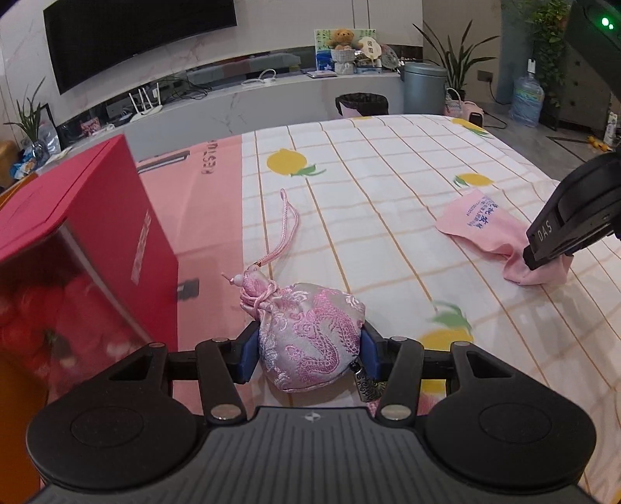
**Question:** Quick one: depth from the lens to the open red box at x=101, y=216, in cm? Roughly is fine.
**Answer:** 11 centimeters

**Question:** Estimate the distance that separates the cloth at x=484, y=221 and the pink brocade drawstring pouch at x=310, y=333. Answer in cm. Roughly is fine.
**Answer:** 18 centimeters

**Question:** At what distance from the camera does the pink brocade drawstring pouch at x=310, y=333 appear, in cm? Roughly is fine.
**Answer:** 13 centimeters

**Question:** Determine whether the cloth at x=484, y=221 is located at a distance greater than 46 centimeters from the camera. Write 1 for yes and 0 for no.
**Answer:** 0

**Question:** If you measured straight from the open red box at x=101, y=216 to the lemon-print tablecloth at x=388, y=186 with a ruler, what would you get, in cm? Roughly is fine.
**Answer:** 25 centimeters

